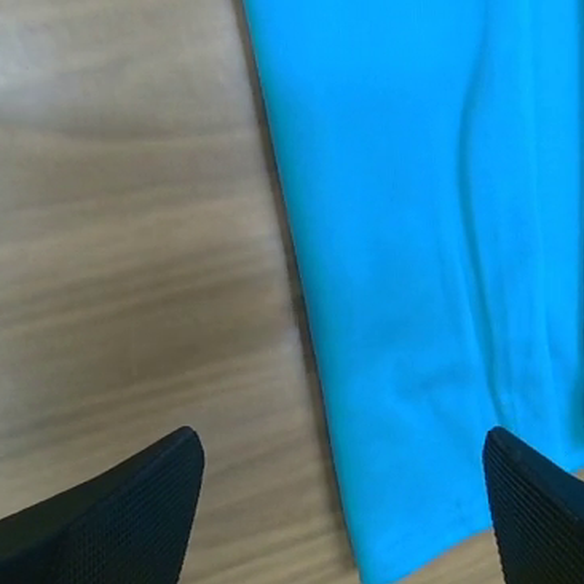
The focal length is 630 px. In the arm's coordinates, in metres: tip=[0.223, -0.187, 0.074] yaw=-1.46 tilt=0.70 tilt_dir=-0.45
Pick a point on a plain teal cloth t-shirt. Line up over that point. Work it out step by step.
Plain teal cloth t-shirt: pixel (543, 169)
Where the gripper would land: (268, 368)
Gap right in the image ≈ 0.101 m
Gap up in the image ≈ 0.061 m
Image right, in the arm's axes = (cos(yaw), sin(yaw)) = (cos(-1.46), sin(-1.46)) = (0.111, -0.994)
Image up, in the arm's axes = (-sin(yaw), cos(yaw)) = (0.994, 0.111)
Move = gap right × image right + gap up × image up = 0.101 × (0.111, -0.994) + 0.061 × (0.994, 0.111) = (0.072, -0.094) m
Goal = tip + move = (0.223, -0.187) + (0.072, -0.094) = (0.295, -0.281) m
Length of the move = √(0.072² + (-0.094)²) = 0.118 m
Lined up before moving (within 0.02 m)? 0.118 ≥ 0.02, so no
